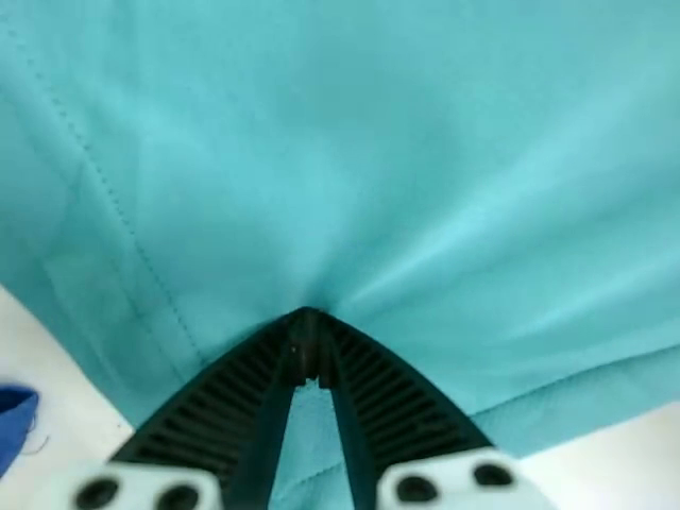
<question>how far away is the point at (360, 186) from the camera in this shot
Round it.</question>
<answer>Its depth is about 0.11m.</answer>
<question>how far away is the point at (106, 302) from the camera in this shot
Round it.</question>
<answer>Its depth is about 0.12m.</answer>
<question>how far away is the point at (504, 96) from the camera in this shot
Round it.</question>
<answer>Its depth is about 0.11m.</answer>
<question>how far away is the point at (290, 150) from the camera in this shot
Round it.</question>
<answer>Its depth is about 0.11m.</answer>
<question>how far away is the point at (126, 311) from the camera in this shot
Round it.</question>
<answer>Its depth is about 0.12m.</answer>
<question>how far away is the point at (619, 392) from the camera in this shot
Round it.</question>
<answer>Its depth is about 0.13m.</answer>
